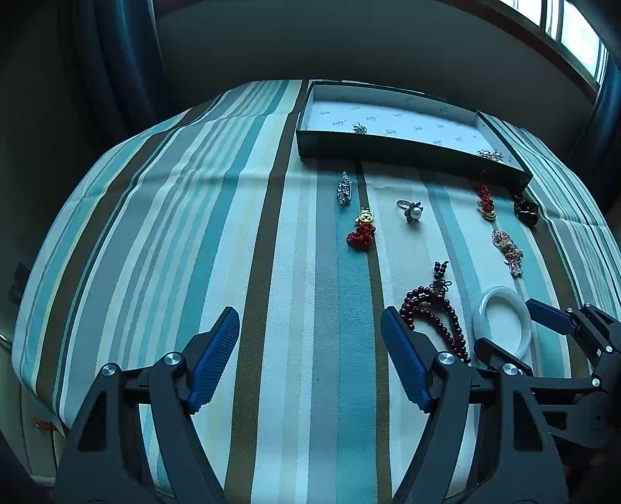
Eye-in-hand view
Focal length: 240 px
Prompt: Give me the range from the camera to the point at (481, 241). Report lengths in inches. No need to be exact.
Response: 8

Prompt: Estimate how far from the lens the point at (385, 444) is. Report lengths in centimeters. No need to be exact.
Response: 11

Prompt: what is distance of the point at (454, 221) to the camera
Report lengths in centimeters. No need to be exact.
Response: 21

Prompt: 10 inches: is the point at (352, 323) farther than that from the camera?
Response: no

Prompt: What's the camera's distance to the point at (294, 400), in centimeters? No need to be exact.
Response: 13

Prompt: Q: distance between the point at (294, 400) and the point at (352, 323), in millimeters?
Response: 65

